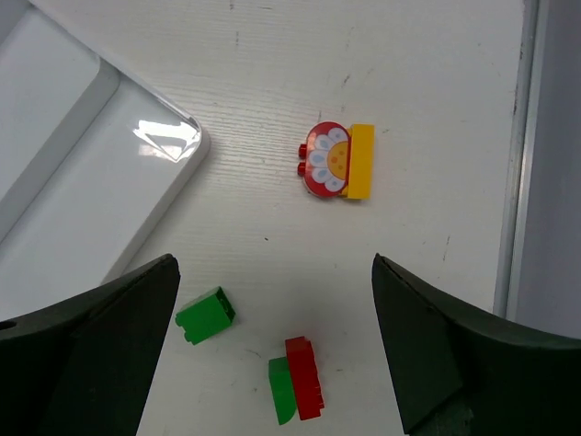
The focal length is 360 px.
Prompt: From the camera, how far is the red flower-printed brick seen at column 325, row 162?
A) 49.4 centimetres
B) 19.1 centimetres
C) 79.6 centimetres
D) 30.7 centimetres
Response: D

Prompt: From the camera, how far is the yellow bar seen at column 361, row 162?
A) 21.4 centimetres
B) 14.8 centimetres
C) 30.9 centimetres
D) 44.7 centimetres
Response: C

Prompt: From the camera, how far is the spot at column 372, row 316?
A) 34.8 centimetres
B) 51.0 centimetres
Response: A

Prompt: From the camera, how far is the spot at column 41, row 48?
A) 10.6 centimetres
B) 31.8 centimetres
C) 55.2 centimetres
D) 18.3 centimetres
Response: B

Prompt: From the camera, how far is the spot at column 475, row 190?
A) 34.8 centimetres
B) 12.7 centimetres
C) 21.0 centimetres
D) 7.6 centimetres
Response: A

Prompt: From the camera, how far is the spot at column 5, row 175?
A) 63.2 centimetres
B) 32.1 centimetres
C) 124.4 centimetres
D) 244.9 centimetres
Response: B

